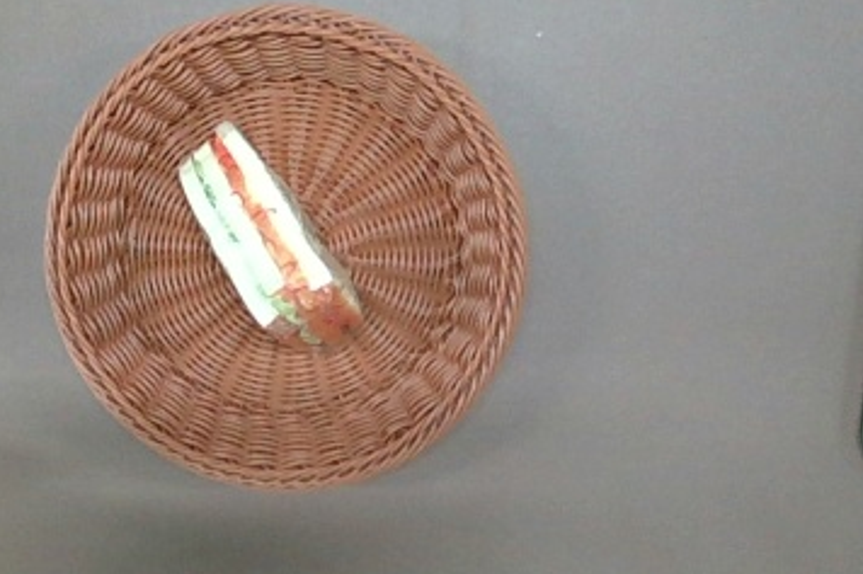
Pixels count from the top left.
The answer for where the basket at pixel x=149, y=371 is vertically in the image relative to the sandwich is down.
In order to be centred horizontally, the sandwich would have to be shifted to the right.
